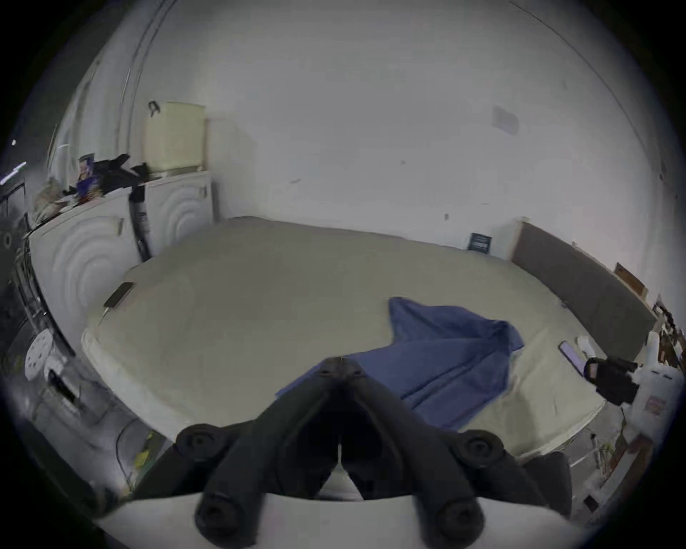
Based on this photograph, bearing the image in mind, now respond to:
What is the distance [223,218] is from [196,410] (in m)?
1.456

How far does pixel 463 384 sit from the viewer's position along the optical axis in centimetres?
33.0

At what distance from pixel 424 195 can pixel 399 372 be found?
109.8 cm

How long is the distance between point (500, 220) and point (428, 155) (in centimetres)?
68.3

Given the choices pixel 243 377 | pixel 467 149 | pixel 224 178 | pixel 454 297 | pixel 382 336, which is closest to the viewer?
pixel 243 377

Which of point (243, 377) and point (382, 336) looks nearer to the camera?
point (243, 377)

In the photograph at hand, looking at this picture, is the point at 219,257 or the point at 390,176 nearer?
the point at 219,257

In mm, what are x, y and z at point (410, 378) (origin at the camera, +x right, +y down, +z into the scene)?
(131, 200, 348)

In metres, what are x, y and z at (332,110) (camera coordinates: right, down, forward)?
(-0.063, -0.983, 0.946)

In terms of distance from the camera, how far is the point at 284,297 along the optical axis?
547 millimetres

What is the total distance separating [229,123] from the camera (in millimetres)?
1001

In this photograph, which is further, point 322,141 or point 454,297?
point 322,141

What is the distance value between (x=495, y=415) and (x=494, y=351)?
0.545ft

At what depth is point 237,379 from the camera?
31.4 cm

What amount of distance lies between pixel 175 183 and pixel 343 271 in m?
1.035

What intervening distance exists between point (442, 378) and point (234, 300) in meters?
0.544

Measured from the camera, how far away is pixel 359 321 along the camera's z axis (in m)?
0.496

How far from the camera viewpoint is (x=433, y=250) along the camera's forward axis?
1.081 metres

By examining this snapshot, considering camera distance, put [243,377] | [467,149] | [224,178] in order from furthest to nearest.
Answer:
1. [224,178]
2. [467,149]
3. [243,377]

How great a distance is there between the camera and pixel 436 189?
1094 millimetres

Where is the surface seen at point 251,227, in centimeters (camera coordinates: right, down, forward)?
(-52.7, -27.6, 106.6)

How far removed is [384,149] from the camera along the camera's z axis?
1.030m

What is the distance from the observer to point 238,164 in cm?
114.7
